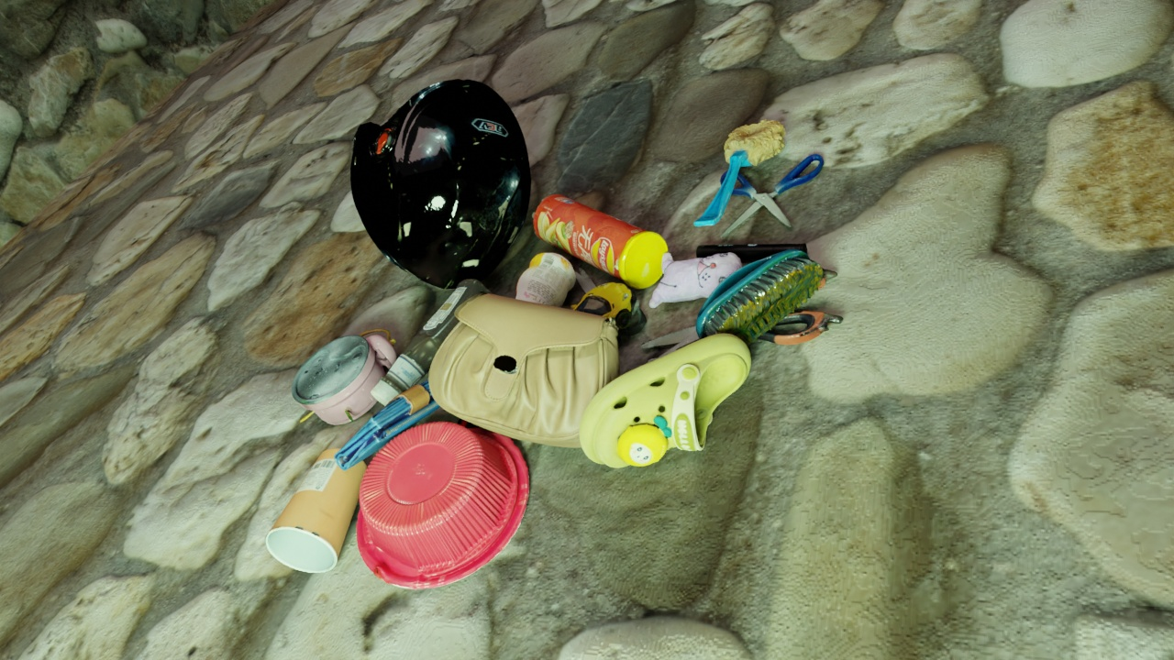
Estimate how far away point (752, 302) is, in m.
0.844
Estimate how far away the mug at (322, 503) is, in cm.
92.9
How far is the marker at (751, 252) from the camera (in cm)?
97.6
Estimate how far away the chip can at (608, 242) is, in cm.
108.2
